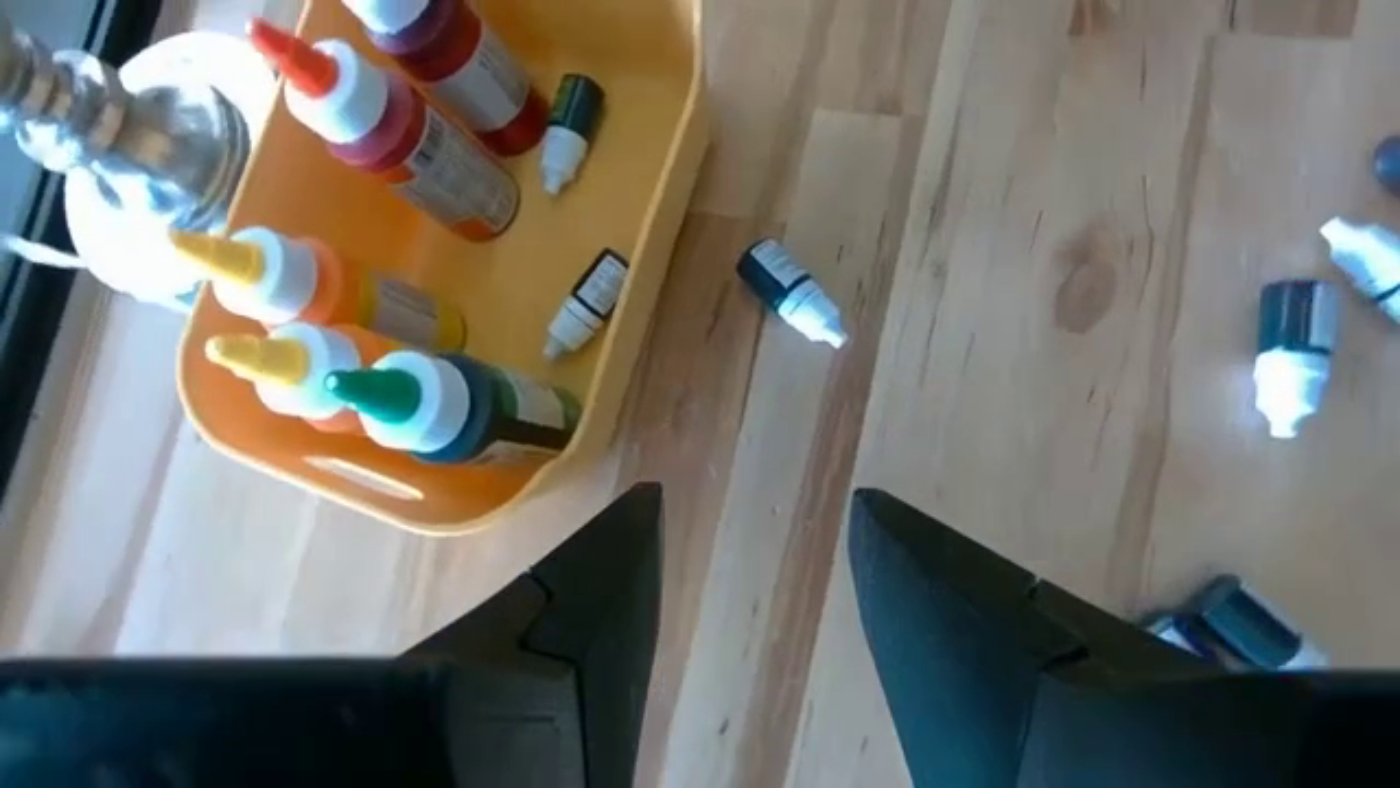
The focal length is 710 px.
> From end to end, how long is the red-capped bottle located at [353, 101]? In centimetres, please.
11.3 cm
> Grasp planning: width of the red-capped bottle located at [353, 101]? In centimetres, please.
3.2 cm
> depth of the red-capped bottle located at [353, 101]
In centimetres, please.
22.1 cm
